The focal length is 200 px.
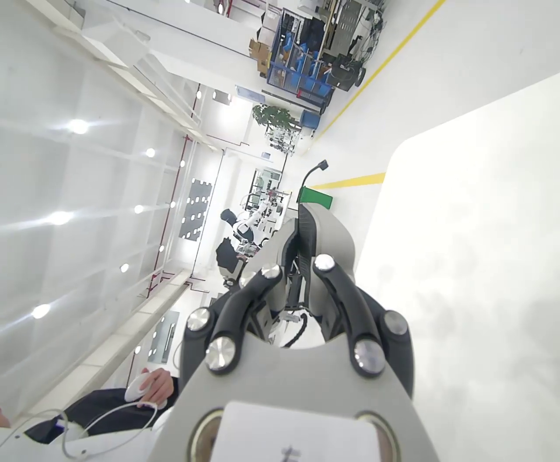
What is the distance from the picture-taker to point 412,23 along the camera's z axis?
77.27 inches

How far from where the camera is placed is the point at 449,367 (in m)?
0.251

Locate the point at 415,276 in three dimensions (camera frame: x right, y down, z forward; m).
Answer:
(0.206, 0.105, 0.337)

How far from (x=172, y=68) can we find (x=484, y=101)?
5716mm

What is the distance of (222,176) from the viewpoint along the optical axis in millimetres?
7072

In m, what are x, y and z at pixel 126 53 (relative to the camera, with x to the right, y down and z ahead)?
(-3.155, -3.004, 3.600)

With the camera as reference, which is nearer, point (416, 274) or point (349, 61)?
point (416, 274)

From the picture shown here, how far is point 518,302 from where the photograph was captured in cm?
20.7

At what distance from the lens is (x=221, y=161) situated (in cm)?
703.8

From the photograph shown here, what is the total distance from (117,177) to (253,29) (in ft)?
14.852

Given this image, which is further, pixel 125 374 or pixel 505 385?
pixel 125 374

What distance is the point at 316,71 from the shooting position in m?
4.087

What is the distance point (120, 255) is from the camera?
16.979ft

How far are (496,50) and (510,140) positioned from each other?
4.432 feet

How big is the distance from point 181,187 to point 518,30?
776.8cm

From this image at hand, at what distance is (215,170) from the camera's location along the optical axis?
7.049 meters

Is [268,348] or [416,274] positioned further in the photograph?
[416,274]
